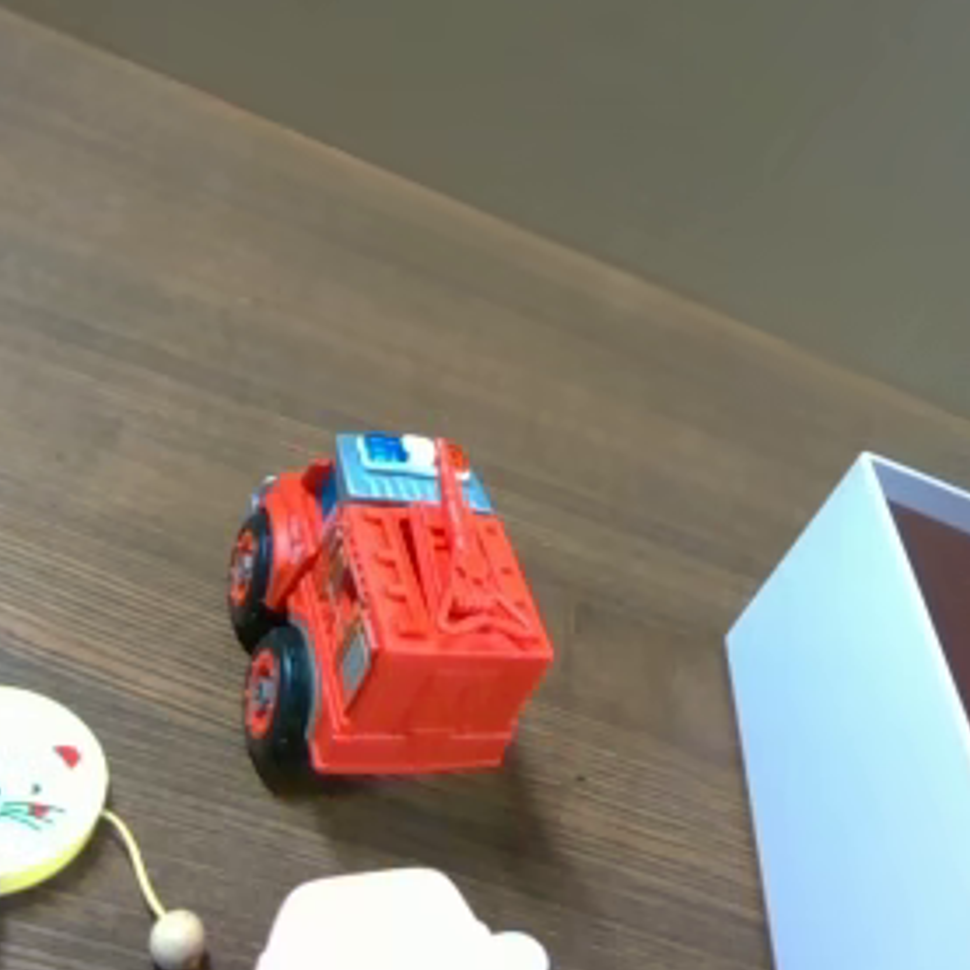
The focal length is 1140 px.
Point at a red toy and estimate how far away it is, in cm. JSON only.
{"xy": [383, 607], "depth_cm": 25.7}
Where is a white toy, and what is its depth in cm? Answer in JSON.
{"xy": [376, 933], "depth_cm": 22.0}
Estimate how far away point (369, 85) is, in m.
0.598
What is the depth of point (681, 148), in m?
0.602
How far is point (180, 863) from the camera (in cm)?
26.0
